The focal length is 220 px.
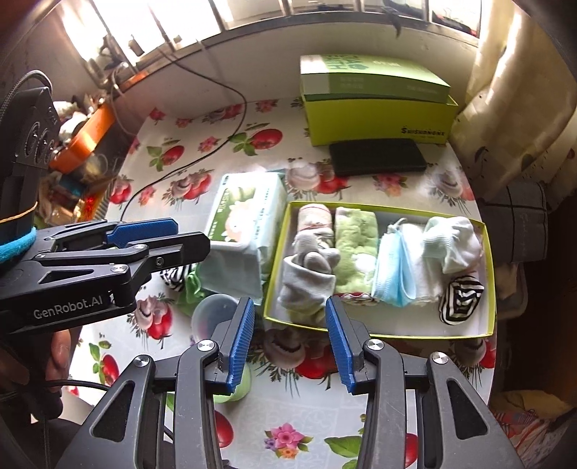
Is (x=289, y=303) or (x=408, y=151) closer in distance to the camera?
(x=289, y=303)

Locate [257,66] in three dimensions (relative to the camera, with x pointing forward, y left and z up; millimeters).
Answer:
(374, 68, 399)

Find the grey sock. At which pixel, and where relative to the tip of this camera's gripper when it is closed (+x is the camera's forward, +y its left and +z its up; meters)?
[307, 278], offset (0.085, -0.017, 0.005)

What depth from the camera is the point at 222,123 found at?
47.6 centimetres

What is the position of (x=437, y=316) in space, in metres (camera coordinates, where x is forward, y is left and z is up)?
(0.218, -0.184, -0.088)

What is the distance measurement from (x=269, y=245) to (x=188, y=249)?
140mm

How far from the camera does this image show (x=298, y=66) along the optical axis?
0.368 metres

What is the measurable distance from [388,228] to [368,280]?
74 mm

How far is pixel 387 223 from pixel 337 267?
0.097 metres

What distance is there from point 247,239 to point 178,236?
125mm

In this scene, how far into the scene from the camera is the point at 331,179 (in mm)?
335

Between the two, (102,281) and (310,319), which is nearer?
(102,281)

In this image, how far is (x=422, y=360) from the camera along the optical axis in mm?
69

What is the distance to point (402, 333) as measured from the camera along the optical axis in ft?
0.729

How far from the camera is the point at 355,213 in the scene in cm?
25.2

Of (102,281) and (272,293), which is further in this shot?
(272,293)

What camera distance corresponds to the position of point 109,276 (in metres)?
0.063

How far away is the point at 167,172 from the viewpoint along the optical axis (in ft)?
1.450
